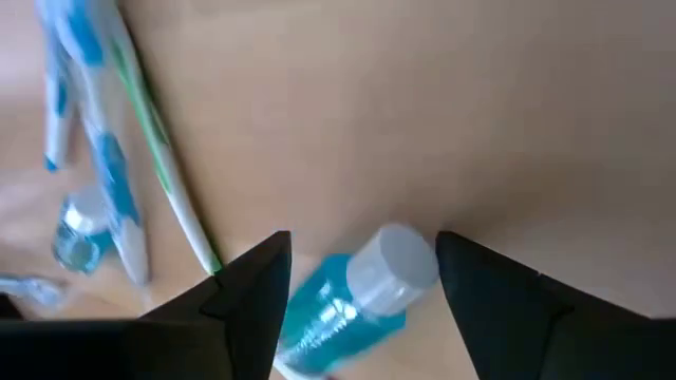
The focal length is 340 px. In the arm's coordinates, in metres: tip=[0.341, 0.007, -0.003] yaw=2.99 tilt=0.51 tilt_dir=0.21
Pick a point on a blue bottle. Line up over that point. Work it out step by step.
Blue bottle: at (345, 309)
Spot straight below the gripper: (369, 245)
Offset right in the picture ≈ -0.002 m
Offset up in the picture ≈ -0.016 m
Picture right, in the arm's axes = (cos(yaw), sin(yaw)) = (cos(2.99), sin(2.99)) = (-0.989, 0.151)
Picture up, in the arm's axes = (-sin(yaw), cos(yaw)) = (-0.151, -0.989)
Move = offset right · picture right + offset up · picture up = -0.002 · (-0.989, 0.151) + (-0.016) · (-0.151, -0.989) = (0.004, 0.016) m
New position = tip + move = (0.341, 0.007) + (0.004, 0.016) = (0.345, 0.023) m
Distance to move = √(0.004² + 0.016²) = 0.016 m
Lined up before the move (within 0.02 m)? 0.016 < 0.02, so yes
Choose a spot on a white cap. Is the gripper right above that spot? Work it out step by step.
White cap: at (393, 267)
Spot straight below the gripper: (369, 245)
Offset right in the picture ≈ 0.011 m
Offset up in the picture ≈ 0.004 m
Picture right, in the arm's axes = (cos(yaw), sin(yaw)) = (cos(2.99), sin(2.99)) = (-0.989, 0.151)
Picture up, in the arm's axes = (-sin(yaw), cos(yaw)) = (-0.151, -0.989)
Move = offset right · picture right + offset up · picture up = 0.011 · (-0.989, 0.151) + 0.004 · (-0.151, -0.989) = (-0.011, -0.002) m
New position = tip + move = (0.341, 0.007) + (-0.011, -0.002) = (0.330, 0.005) m
Distance to move = √((-0.011)² + (-0.002)²) = 0.011 m
Lined up (within 0.02 m)? 0.011 < 0.02, so yes
